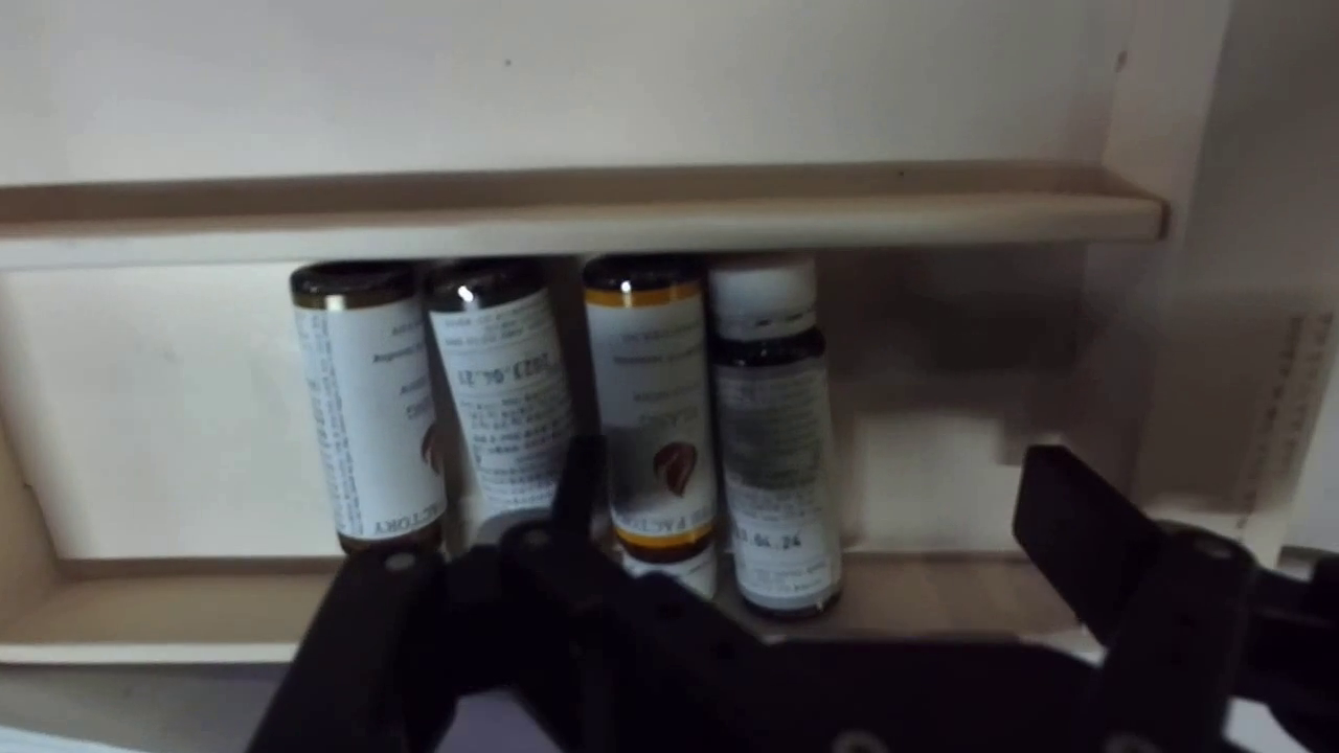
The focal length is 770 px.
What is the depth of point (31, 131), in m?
0.153
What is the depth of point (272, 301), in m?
0.166
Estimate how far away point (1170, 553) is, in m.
0.113
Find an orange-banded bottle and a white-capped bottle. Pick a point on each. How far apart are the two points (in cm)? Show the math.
Orange-banded bottle: pixel (651, 397), depth ≈ 15.0 cm
White-capped bottle: pixel (778, 451), depth ≈ 15.4 cm
Gap across the image ≈ 2.8 cm
Depth gap = 15.4 − 15.0 = 0.4 cm
Total distance = √(gap across the image² + depth gap²) = √(2.8² + 0.4²) = 2.8 cm
